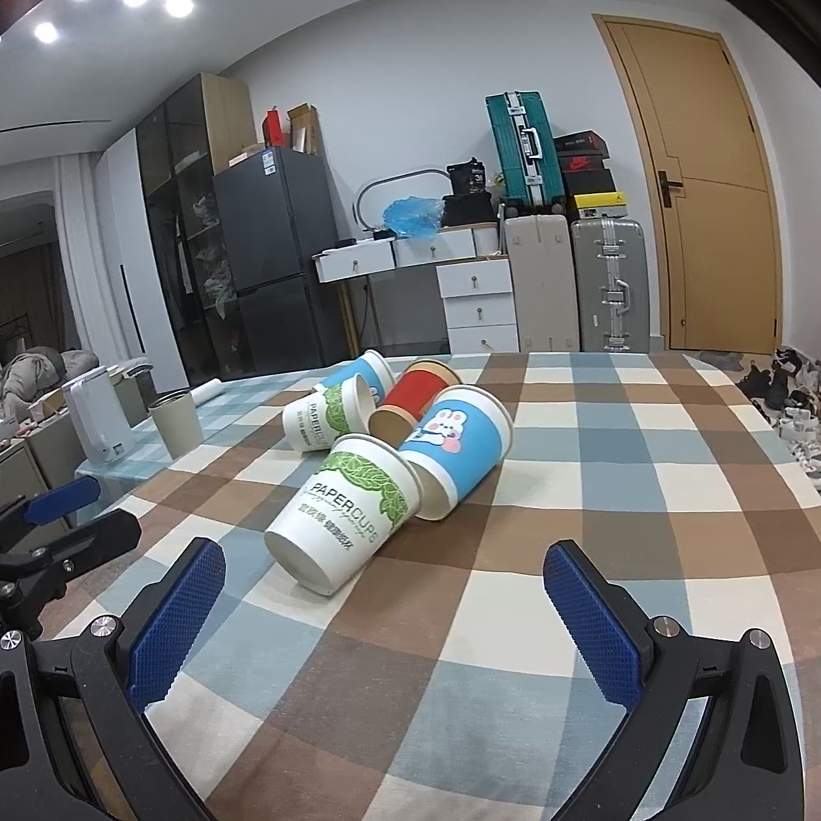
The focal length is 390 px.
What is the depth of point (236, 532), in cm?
30.4
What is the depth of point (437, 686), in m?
0.157
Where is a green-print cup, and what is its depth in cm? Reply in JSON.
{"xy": [364, 491], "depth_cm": 22.9}
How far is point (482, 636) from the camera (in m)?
0.180
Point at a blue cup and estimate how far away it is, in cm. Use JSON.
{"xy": [462, 437], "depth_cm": 27.1}
